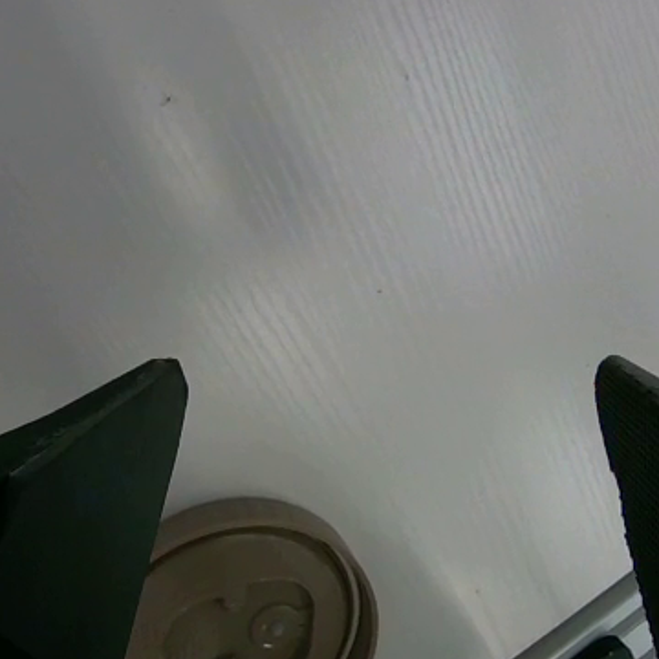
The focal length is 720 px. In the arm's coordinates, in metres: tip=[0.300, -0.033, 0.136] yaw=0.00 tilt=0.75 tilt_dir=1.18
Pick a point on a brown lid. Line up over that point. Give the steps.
Brown lid: pixel (257, 614)
Going straight down, the gripper lands at: (277, 280)
Error right in the image: about -0.013 m
Error up in the image: about -0.136 m
Image right, in the arm's axes = (cos(yaw), sin(yaw)) = (cos(0.00), sin(0.00)) = (1.000, 0.000)
Image up, in the arm's axes = (-sin(yaw), cos(yaw)) = (0.000, 1.000)
Move = error right * image right + error up * image up = -0.013 * (1.000, 0.000) + (-0.136) * (0.000, 1.000) = (-0.013, -0.136) m
New position = tip + move = (0.300, -0.033) + (-0.013, -0.136) = (0.287, -0.169) m
Distance to move = sqrt((-0.013)^2 + (-0.136)^2) = 0.137 m
Lined up before moving (within 0.02 m)? 0.137 >= 0.02, so no
